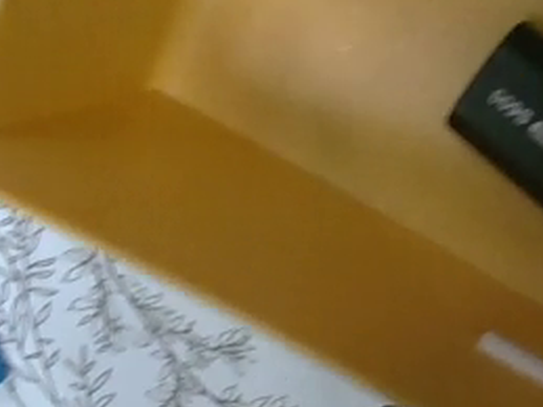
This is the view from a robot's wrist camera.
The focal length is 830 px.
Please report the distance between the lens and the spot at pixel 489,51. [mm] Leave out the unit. 161
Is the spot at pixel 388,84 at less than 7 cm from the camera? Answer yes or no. No
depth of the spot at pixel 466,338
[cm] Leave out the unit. 13.7
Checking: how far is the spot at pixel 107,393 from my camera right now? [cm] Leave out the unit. 20.8
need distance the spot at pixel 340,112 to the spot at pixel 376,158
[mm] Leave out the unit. 12
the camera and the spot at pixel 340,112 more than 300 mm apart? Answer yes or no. No
